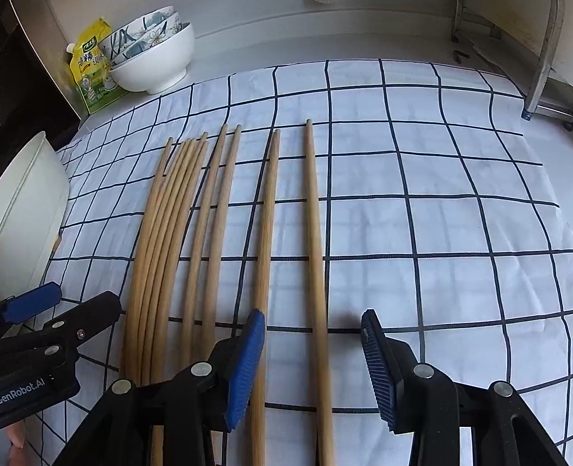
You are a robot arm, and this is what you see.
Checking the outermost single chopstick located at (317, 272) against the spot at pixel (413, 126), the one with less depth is the outermost single chopstick located at (317, 272).
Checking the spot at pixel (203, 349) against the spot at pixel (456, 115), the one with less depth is the spot at pixel (203, 349).
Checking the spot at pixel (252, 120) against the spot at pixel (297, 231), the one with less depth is the spot at pixel (297, 231).
